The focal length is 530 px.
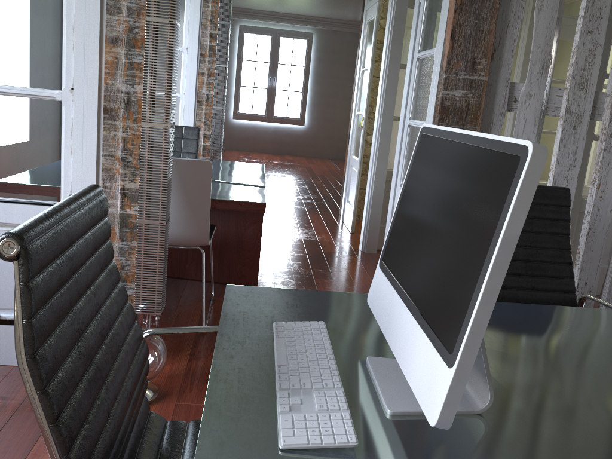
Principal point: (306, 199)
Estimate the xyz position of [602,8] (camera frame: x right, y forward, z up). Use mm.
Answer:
(1186, 2119, 768)

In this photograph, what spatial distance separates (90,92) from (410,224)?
1.55 meters

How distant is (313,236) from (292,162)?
18.9 ft

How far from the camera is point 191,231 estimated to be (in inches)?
104

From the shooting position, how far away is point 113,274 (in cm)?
114

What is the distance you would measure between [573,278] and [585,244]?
499 mm

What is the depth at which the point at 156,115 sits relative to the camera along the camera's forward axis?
2098 mm

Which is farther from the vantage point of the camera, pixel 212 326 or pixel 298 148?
pixel 298 148

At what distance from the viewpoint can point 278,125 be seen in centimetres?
1176

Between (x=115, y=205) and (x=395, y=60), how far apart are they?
285 cm

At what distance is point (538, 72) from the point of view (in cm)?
215

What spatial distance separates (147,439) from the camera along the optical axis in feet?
3.94

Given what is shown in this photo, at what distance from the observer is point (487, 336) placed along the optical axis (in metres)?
1.26

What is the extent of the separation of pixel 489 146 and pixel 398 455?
483 millimetres

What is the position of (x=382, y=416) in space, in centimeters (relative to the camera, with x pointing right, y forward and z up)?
(13, 89, -36)

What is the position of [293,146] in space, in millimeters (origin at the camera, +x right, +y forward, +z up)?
(-275, 11874, 1207)

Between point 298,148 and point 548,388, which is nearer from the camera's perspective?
point 548,388

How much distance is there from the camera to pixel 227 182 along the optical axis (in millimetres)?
3527

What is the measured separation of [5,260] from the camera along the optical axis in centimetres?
73

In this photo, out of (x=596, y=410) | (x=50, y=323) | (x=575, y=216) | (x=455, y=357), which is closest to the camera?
(x=455, y=357)

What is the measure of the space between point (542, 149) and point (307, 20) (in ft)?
36.9

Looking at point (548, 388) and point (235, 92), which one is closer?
point (548, 388)

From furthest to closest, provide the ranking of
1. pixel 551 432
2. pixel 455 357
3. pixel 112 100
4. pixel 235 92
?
pixel 235 92
pixel 112 100
pixel 551 432
pixel 455 357
